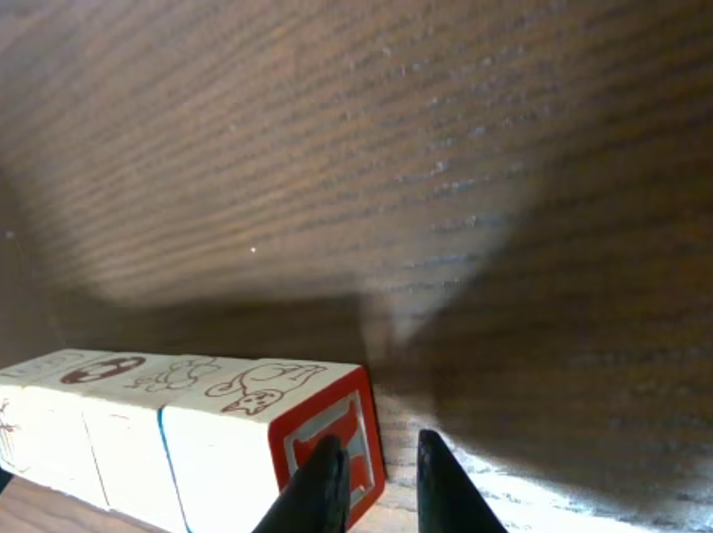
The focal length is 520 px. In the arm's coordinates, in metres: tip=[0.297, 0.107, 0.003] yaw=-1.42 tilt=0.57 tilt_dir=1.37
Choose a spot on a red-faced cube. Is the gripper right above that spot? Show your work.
Red-faced cube: at (247, 426)
Where the gripper would land: (409, 437)
Offset right in the image ~ -0.016 m
Offset up in the image ~ 0.012 m
Image right, in the arm's axes = (cos(yaw), sin(yaw)) = (cos(-1.42), sin(-1.42)) = (0.150, -0.989)
Image up, in the arm's axes = (-sin(yaw), cos(yaw)) = (0.989, 0.150)
Move = offset right * image right + offset up * image up = -0.016 * (0.150, -0.989) + 0.012 * (0.989, 0.150) = (0.009, 0.018) m
New position = tip + move = (0.297, 0.107) + (0.009, 0.018) = (0.306, 0.125) m
Distance to move = sqrt(0.009**2 + 0.018**2) = 0.02012 m
Lined up (within 0.02 m)? 0.02012 >= 0.02, so no
